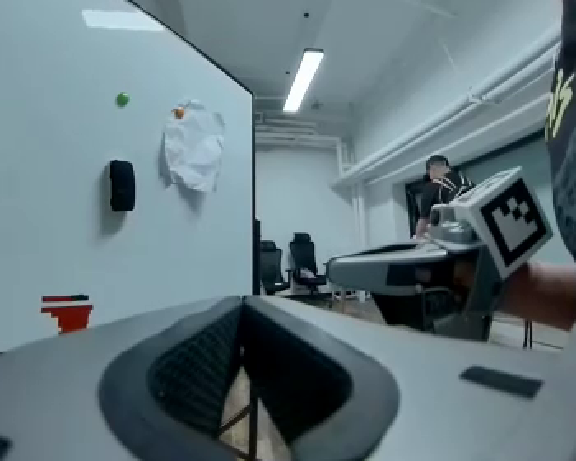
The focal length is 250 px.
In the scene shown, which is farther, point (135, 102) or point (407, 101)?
point (407, 101)

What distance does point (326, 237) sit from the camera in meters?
3.96

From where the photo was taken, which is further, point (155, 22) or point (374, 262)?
point (155, 22)

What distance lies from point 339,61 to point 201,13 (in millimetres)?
2020

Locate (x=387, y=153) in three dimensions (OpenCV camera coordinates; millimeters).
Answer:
(1357, -971, 3192)

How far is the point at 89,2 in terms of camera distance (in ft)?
1.08

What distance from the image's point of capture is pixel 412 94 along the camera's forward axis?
3.03m

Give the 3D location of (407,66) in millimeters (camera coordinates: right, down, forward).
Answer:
(1851, -2261, 3045)

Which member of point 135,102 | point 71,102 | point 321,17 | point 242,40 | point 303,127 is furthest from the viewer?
point 303,127

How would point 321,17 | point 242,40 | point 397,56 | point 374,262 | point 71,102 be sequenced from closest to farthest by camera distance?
point 374,262 < point 71,102 < point 321,17 < point 242,40 < point 397,56

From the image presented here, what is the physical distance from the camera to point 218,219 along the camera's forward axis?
0.77 m

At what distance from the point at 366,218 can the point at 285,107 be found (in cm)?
208.2

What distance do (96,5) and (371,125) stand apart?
4.12 m

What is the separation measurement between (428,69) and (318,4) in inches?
66.46

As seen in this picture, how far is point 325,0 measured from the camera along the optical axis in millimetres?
2098

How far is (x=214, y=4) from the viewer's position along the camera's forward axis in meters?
2.04

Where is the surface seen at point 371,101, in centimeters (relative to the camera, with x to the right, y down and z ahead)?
(148.6, -211.2, 383.3)

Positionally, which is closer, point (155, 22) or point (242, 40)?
point (155, 22)

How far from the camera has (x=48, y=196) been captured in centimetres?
33.4

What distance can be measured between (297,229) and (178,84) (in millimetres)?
3319

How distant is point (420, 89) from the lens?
9.453 ft

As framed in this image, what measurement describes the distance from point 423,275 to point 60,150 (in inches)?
23.72

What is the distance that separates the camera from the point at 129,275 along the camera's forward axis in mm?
498
